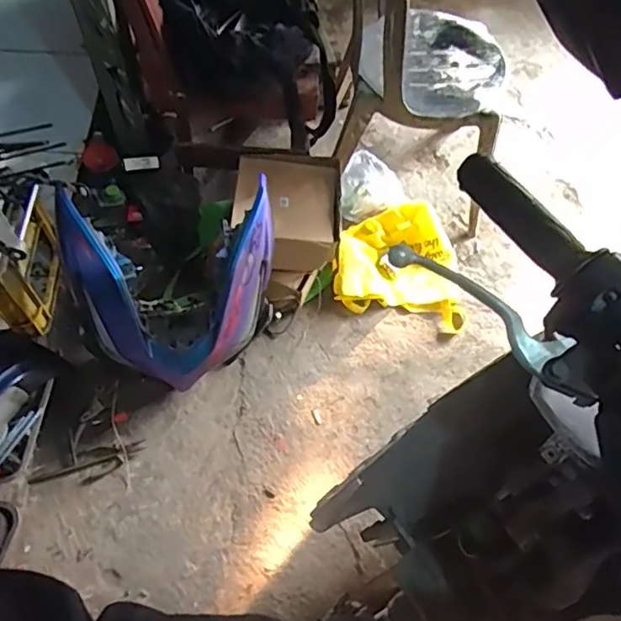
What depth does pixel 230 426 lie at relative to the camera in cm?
138.1

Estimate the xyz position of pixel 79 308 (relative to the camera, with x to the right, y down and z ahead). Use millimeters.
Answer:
(-516, -5, 1314)

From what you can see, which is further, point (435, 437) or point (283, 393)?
point (283, 393)

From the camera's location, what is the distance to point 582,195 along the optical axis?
181.5 centimetres

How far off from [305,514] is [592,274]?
1.041 metres

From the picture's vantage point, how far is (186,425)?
4.515ft

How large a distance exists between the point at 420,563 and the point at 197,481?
77.2 cm

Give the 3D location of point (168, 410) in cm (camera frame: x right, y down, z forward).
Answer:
(-33.2, 23.3, 137.5)

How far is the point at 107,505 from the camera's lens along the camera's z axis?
4.183 feet

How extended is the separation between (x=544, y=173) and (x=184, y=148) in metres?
1.136

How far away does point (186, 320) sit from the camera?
127.6 cm

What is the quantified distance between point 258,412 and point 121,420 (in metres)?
0.313

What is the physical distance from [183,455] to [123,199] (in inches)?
24.83

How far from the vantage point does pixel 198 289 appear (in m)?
1.491

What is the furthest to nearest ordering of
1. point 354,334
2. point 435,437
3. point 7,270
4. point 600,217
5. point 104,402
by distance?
point 600,217
point 354,334
point 104,402
point 7,270
point 435,437

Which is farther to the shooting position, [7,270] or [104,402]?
[104,402]

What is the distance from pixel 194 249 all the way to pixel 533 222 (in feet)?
3.954

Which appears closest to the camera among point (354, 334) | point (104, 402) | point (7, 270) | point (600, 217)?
point (7, 270)

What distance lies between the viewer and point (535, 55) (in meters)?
2.083

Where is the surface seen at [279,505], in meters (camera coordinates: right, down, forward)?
(-0.069, 0.436, 1.316)

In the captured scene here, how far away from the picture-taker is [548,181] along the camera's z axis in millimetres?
1868

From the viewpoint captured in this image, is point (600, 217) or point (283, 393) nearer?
point (283, 393)

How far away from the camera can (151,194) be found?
60.72 inches
